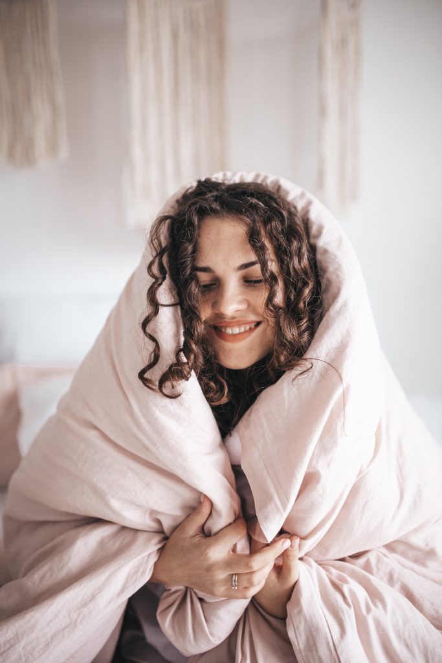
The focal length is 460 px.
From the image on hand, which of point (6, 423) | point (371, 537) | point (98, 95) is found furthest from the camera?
point (98, 95)

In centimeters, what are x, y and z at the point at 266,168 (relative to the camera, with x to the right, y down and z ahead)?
(15, -54, 152)

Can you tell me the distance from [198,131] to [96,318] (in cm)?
66

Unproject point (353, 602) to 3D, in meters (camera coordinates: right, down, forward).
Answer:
(0.21, 0.42, 0.72)

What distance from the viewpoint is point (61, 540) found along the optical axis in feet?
2.73

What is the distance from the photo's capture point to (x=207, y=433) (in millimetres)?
792

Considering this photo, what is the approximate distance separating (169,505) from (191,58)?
1263 millimetres

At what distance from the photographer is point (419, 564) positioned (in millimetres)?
794

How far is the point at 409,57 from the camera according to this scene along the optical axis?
1.41m

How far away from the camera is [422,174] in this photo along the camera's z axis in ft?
4.86

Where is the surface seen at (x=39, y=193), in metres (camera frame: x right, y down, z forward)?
(-0.62, -0.47, 1.57)

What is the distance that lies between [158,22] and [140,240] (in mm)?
642

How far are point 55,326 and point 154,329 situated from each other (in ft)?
2.57

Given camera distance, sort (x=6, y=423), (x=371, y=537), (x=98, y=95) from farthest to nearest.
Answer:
1. (x=98, y=95)
2. (x=6, y=423)
3. (x=371, y=537)

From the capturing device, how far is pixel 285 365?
2.52 feet

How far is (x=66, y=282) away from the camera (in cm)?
162

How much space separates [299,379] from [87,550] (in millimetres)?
465

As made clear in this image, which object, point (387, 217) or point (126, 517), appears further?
point (387, 217)

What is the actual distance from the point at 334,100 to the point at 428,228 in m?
0.51

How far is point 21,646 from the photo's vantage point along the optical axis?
708 mm

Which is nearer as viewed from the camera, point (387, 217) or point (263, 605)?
point (263, 605)

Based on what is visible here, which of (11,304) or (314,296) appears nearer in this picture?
(314,296)

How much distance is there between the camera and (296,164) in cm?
152
